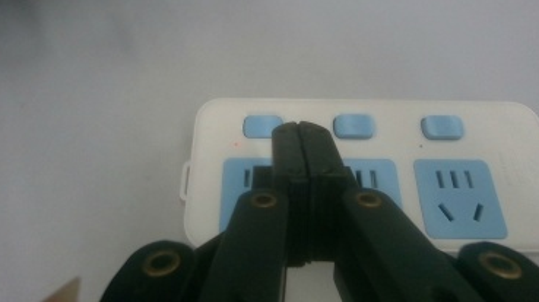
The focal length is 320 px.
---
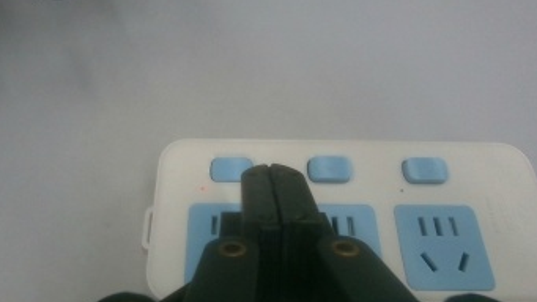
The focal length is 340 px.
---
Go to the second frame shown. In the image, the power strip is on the right.
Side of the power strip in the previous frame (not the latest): right.
